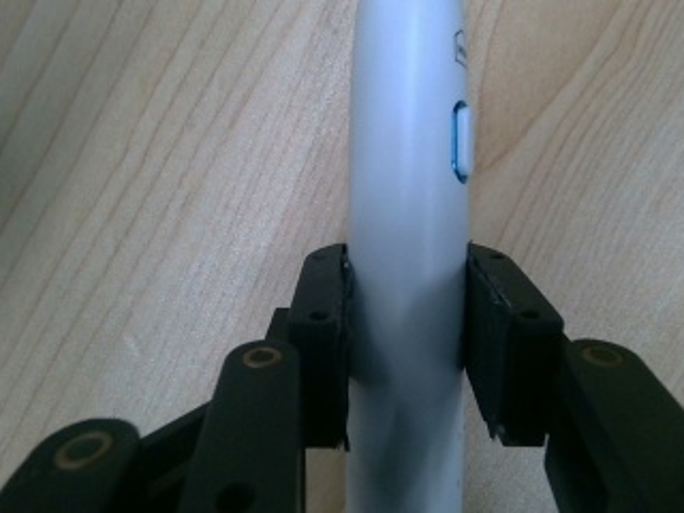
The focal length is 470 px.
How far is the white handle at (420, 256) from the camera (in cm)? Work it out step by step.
True size ≈ 2.2 cm
Opposite edges: (349, 254), (464, 258)
Apparent size = √((464 - 349)² + (258 - 254)²) = 115 px
Distance from the camera = focal length × true size / apparent size = 470 × 2.2 / 115 = 9.0 cm
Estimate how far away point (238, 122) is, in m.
0.11
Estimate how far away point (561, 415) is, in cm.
7.1
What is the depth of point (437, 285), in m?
0.09
